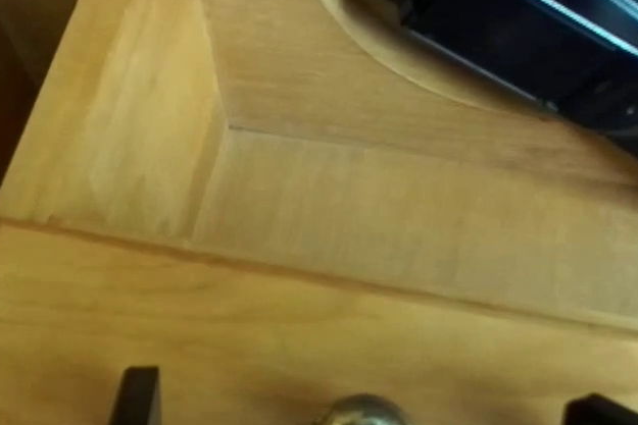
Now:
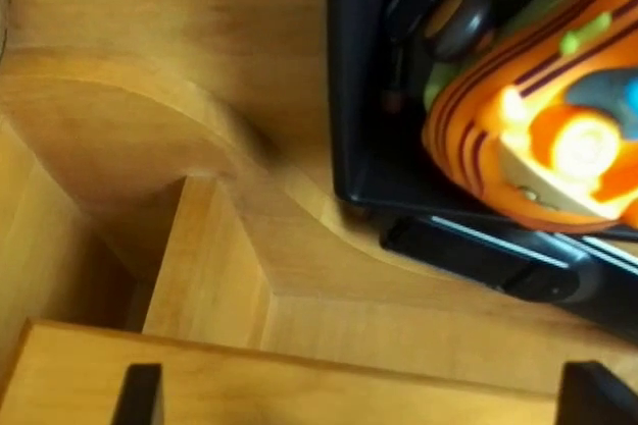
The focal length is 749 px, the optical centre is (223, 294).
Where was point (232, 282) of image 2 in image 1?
[178, 77]
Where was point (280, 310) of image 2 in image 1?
[234, 154]
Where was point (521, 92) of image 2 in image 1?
out of view
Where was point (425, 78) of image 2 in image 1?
out of view
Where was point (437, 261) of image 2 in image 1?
[477, 51]
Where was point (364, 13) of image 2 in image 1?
out of view
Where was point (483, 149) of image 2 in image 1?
out of view
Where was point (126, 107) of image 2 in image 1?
out of view
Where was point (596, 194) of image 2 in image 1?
out of view
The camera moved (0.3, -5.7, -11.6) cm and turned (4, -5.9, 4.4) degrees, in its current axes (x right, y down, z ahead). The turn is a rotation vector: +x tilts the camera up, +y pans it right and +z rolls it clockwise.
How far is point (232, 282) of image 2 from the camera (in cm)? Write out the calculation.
In image 1: (178, 77)
Lens distortion: small
With the camera's turn undone = (178, 77) rotated by (-4, 5.9, -4.4) degrees = (241, 134)
Shift in y = 134 - 282 = -148 px
Pixels from centre = 134 - 294 = -160 px
Depth = (focal length * move down - pixels from centre * move ahead) / shift = (749 * (-5.7) - (-160) * (-11.6)) / (-148) = (-4269.3 - 1856) / (-148) = -6125.3 / (-148) = 41.4 cm
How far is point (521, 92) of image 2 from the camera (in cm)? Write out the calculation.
In image 1: out of view, so can't triangulate
Estimated depth: about 21.4 cm
